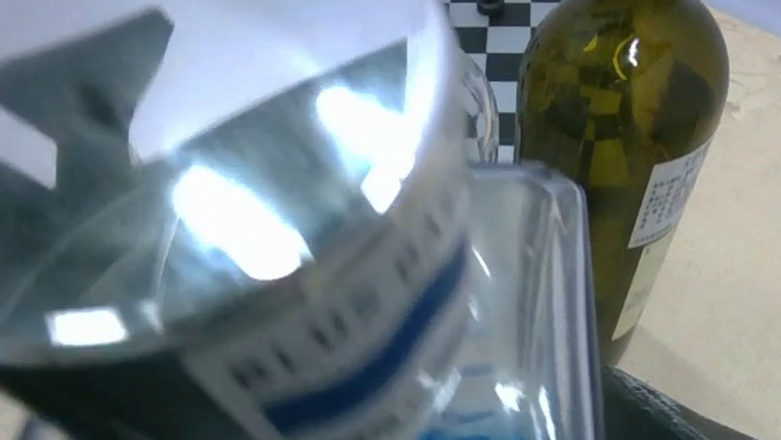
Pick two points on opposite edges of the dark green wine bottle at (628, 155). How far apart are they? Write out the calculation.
Real span ≈ 6.9 cm
Endpoints: (518, 111), (694, 181)
Span in the image = √((694 - 518)² + (181 - 111)²) = 189 px
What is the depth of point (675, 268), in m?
0.395
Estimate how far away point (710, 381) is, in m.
0.351
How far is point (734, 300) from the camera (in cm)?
37.8
